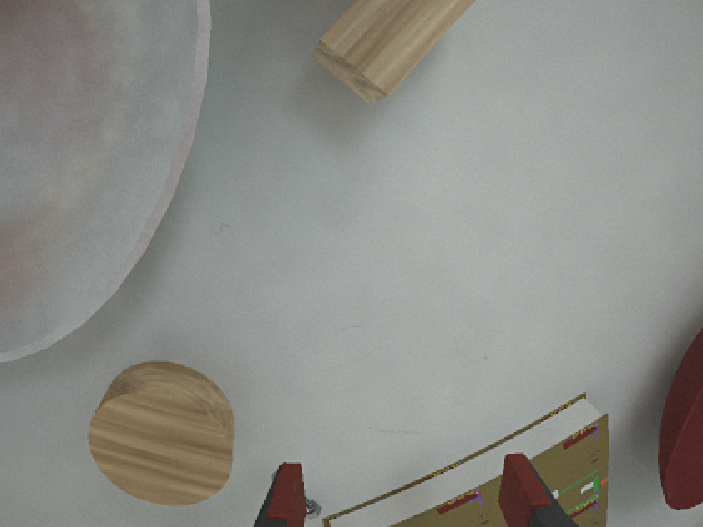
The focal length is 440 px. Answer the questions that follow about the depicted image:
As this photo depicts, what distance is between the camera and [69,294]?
10.6 cm

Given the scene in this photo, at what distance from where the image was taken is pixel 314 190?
0.448 ft

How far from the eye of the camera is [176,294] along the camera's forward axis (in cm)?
13.7

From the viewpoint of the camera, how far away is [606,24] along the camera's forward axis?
13.6cm

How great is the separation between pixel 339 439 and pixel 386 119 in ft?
0.40

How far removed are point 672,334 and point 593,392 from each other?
0.188 feet

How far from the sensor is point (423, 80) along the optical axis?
133mm

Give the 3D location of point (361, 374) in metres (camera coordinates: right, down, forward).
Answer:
(0.004, 0.041, 0.158)

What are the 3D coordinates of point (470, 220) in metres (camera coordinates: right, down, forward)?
(0.041, -0.015, 0.149)

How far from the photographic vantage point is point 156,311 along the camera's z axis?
0.14 meters

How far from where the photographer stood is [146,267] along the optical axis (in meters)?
0.13

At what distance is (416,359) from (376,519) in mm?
77

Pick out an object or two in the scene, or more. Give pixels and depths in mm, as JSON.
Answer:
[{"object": "block", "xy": [398, 19], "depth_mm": 102}, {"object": "bowl", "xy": [7, 109], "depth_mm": 106}, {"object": "cylinder", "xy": [164, 434], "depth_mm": 128}]

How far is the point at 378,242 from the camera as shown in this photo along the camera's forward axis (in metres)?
0.14

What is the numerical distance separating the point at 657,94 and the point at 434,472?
0.637ft
